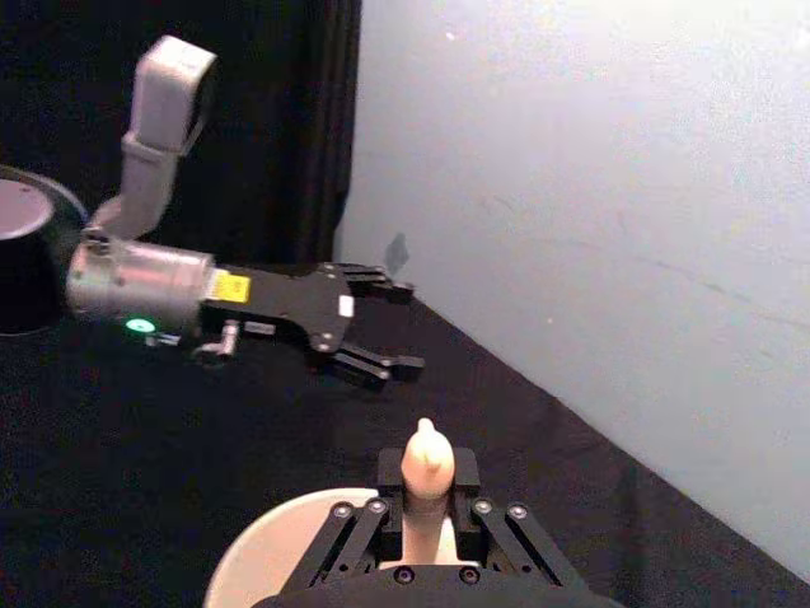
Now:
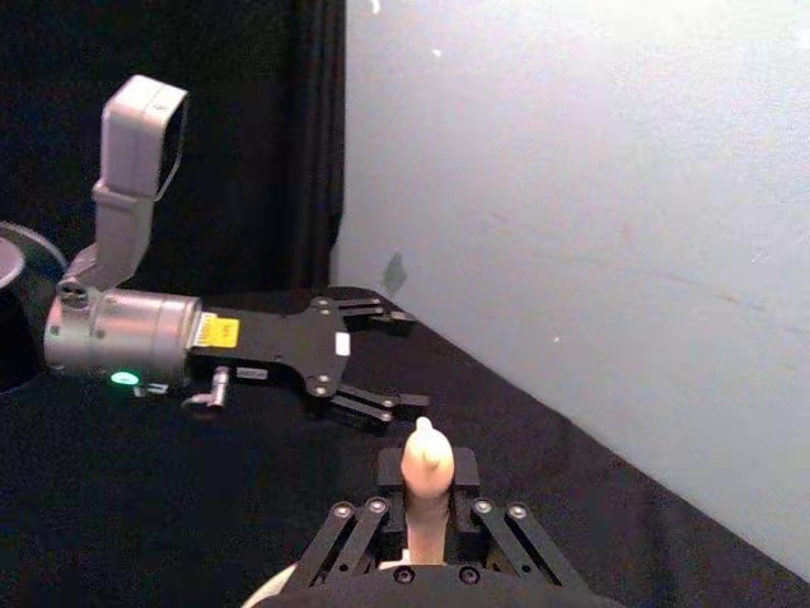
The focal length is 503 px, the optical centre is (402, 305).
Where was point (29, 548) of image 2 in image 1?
[44, 480]
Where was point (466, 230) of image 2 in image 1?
[468, 214]
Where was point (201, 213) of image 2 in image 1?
[211, 185]
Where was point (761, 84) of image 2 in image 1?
[757, 82]
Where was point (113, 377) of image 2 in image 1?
[129, 323]
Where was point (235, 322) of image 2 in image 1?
[246, 279]
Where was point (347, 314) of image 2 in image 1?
[352, 280]
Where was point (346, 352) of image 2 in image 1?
[349, 314]
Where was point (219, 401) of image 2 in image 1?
[228, 350]
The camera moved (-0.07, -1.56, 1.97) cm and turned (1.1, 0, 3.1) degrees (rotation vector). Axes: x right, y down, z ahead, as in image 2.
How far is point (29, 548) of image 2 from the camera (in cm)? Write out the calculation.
In image 1: (44, 480)
Lens distortion: small
Without the rotation = (44, 480) rotated by (-1.1, 0, -3.1) degrees = (52, 510)
Disparity in y = 510 − 548 = -38 px
Pixels from centre = 510 − 305 = 205 px
Depth = (focal length × move down − pixels from centre × move ahead) / disparity = (503 × (-1.56) − 205 × 1.97) / (-38) = (-784.68 − 403.85) / (-38) = -1188.53 / (-38) = 31.3 cm
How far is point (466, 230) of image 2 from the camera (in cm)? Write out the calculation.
In image 1: (468, 214)
Lens distortion: small
Without the rotation = (468, 214) rotated by (-1.1, 0, -3.1) degrees = (463, 221)
Disparity in y = 221 − 230 = -9 px, too small to triangulate
Depth ≈ 64.8 cm
